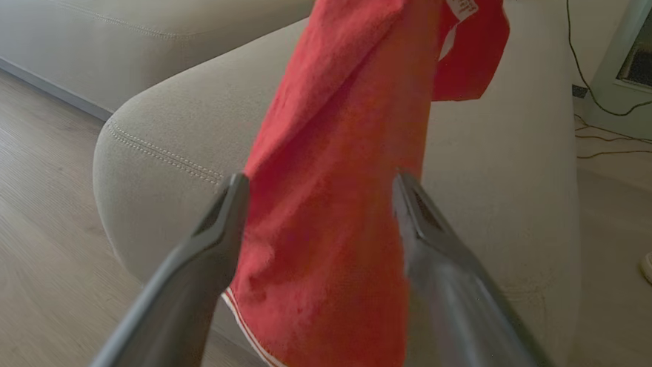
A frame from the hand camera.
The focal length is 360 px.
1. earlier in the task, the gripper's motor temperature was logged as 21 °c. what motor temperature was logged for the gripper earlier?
it was logged as 21 °c.
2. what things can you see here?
a piece of red fabric, a pale padded seat, two gripper fingers, some cables and a wood-look floor.
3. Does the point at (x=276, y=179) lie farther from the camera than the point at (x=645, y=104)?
no
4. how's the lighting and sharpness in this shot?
it's a bit dim and soft, with the gripper fingers looking blurry.
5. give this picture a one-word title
fabric
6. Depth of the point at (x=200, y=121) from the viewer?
411 mm
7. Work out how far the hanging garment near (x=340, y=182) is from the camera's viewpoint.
142 mm
